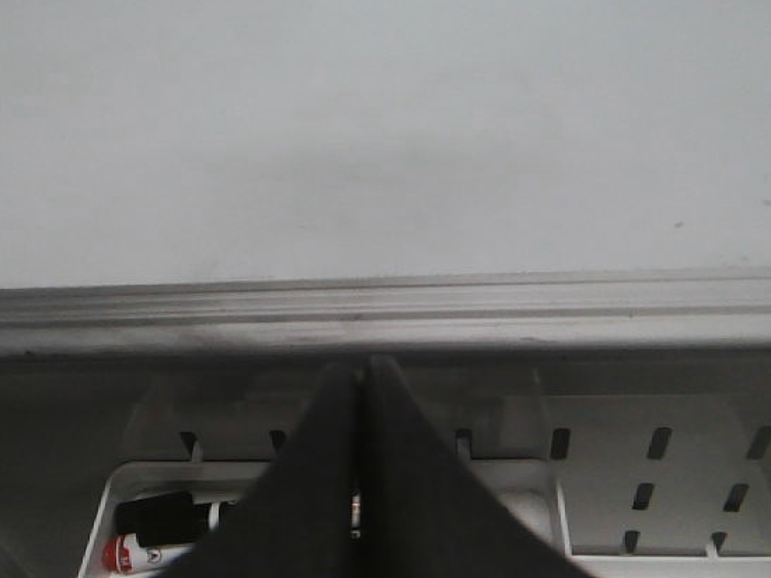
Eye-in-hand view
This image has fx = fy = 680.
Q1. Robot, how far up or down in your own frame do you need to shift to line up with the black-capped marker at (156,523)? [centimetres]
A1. 15.4 centimeters down.

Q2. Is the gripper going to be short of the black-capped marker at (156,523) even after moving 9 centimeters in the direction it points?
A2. Yep.

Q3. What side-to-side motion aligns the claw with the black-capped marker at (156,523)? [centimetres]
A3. 8.9 centimeters to the left.

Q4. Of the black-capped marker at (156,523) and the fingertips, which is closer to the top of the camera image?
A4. The fingertips.

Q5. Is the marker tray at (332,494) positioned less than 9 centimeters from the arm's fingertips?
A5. Yep.

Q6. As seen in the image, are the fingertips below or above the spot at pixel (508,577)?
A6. Above.

